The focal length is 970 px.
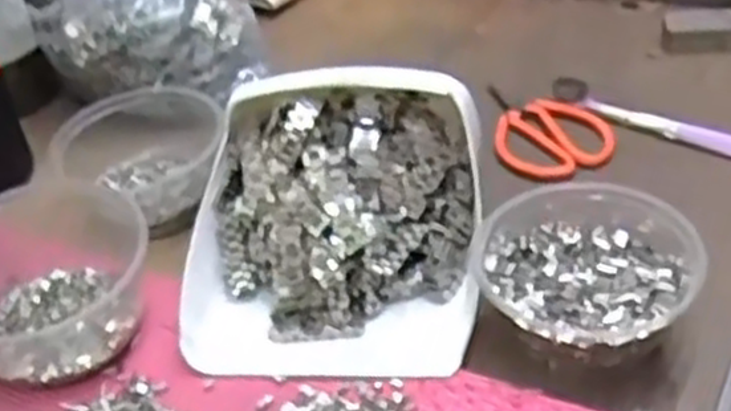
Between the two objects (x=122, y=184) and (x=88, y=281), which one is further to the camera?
(x=122, y=184)

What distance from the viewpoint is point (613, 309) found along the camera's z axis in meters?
0.454

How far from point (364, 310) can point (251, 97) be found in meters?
0.139

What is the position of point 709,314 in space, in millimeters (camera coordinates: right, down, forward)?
(168, 54, 481)

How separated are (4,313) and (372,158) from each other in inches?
8.30

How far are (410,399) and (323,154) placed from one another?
0.482 feet

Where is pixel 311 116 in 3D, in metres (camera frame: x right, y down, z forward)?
(-0.029, -0.048, 0.523)

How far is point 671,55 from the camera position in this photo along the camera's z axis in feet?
2.216

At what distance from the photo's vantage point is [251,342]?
491 mm

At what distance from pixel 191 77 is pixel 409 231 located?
221 mm

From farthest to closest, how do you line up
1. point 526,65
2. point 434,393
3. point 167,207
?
point 526,65 > point 167,207 > point 434,393

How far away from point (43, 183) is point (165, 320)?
4.97 inches

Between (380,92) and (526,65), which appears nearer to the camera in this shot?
(380,92)

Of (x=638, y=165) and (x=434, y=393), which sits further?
(x=638, y=165)

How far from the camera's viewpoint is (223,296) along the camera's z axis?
510 mm

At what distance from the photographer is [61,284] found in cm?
52.5

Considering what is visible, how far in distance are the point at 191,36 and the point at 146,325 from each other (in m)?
0.225

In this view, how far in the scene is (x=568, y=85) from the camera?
0.632 meters

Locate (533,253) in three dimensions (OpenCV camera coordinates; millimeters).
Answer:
(84, 24, 490)

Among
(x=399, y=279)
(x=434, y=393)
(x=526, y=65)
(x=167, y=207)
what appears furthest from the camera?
(x=526, y=65)

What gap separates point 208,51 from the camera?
25.74 inches

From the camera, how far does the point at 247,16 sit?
0.685m

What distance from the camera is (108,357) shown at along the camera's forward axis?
478mm
